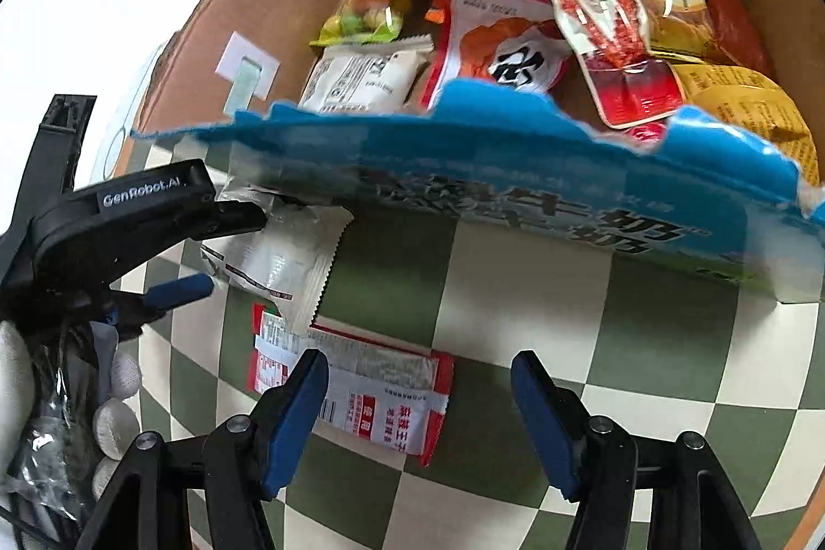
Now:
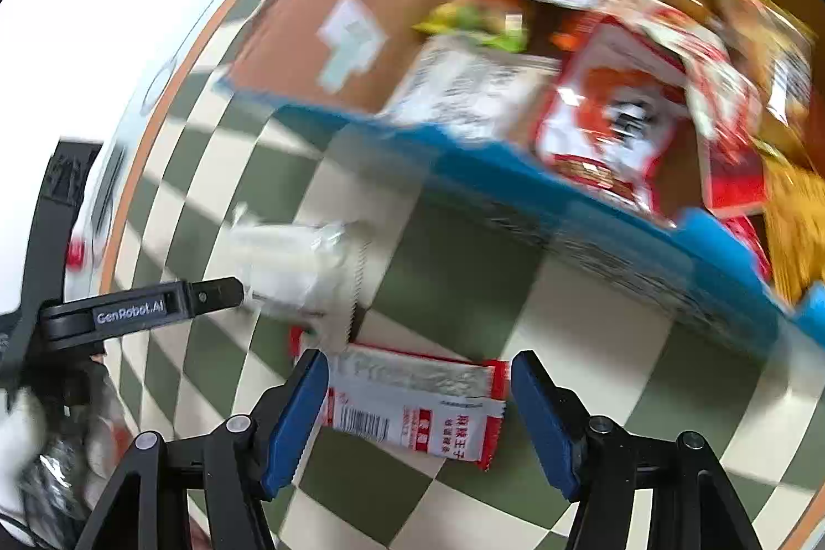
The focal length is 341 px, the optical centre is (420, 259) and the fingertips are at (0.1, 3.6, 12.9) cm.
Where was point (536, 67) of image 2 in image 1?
[413, 48]
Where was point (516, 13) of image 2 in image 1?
[389, 5]
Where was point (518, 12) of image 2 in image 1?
[390, 3]
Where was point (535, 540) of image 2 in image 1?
[527, 523]
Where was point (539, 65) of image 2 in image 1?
[415, 45]
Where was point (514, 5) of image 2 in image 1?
out of view
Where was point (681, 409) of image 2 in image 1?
[652, 344]
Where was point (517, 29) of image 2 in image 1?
[393, 19]
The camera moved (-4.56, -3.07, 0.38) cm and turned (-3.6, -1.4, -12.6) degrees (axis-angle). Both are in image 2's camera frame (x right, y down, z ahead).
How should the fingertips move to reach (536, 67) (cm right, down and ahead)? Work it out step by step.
Same point in image 1: (413, 48)
Lens distortion: too large to triangulate
Estimated depth: about 20.6 cm
Right of the camera: about 8.4 cm
Down from the camera: about -13.8 cm
From the fingertips = (right, down, depth) - fingertips = (8.4, -13.8, 20.6) - (0.1, 3.6, 12.9) = (8.3, -17.4, 7.7) cm
Between the fingers? no
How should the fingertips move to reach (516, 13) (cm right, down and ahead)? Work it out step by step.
Same point in image 1: (389, 5)
Lens distortion: too large to triangulate
Estimated depth: about 20.4 cm
Right of the camera: about 7.4 cm
Down from the camera: about -18.9 cm
From the fingertips = (right, down, depth) - fingertips = (7.4, -18.9, 20.4) - (0.1, 3.6, 12.9) = (7.3, -22.5, 7.5) cm
Between the fingers? no
